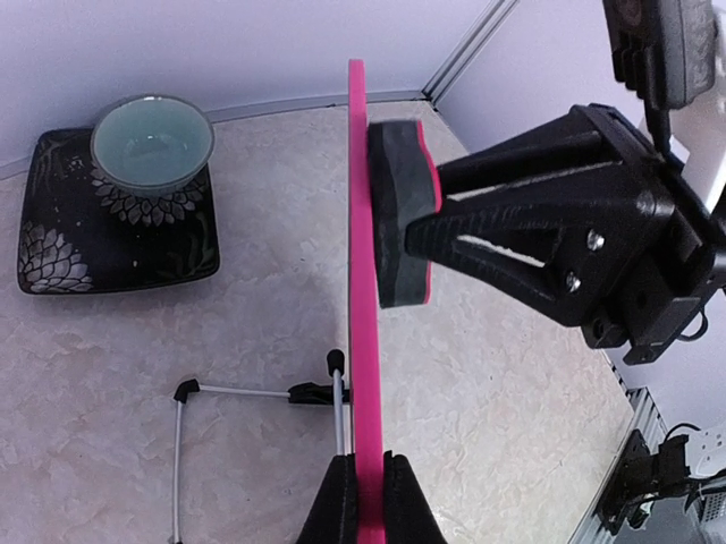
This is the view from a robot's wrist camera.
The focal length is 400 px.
Input: To centre the pale green bowl located at [151, 138] in the next shot, should the wrist yaw right or left?
Output: Left
Input: If the camera were level and pointing due south, would the pale green bowl located at [151, 138] be toward the east or west?
Output: East
